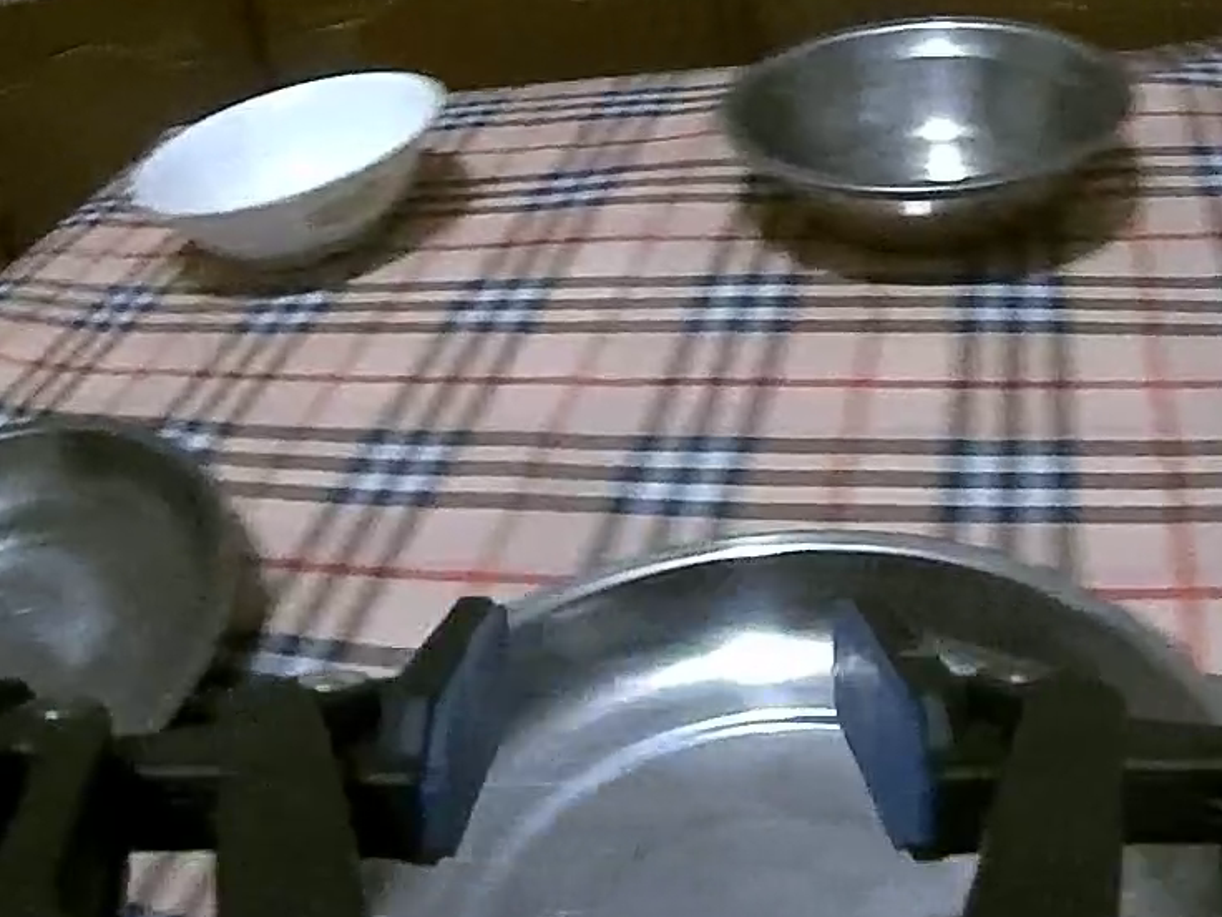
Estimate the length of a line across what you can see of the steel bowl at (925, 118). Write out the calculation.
Actual span ~ 16.0 cm
Opposite edges: (733, 143), (1130, 113)
Span in pixels = sqrt((1130 - 733)**2 + (143 - 113)**2) = 398 px
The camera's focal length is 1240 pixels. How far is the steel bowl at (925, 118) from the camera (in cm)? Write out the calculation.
Depth = focal length * actual span / span in pixels = 1240 * 16.0 / 398 = 49.8 cm
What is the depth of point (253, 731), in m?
0.083
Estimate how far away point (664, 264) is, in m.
0.501
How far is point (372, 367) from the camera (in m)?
0.473
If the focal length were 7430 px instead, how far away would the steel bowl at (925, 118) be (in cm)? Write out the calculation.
Depth = focal length * actual span / span in pixels = 7430 * 16.0 / 398 = 298.7 cm
